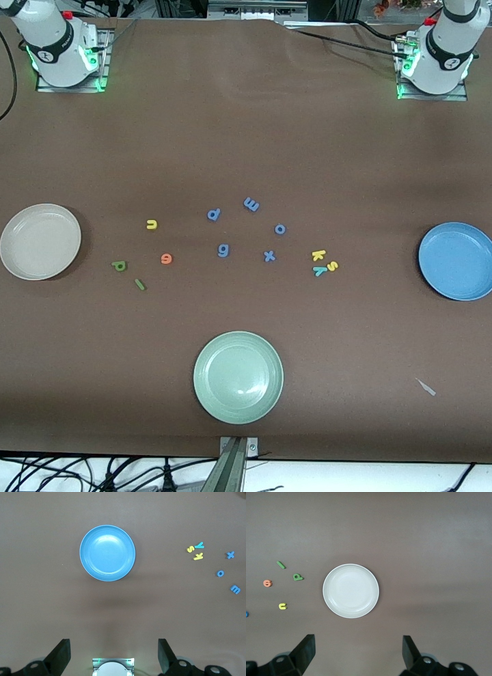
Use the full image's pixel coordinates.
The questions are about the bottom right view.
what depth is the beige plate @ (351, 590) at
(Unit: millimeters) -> Roughly 545 millimeters
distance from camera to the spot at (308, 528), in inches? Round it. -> Roughly 20 inches
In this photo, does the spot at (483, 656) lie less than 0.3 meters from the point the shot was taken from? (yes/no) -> No
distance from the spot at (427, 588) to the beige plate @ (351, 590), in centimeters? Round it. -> Roughly 28 centimeters
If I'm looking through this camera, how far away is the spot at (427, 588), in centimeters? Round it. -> Roughly 55 centimeters
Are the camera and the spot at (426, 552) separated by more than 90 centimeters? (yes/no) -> No
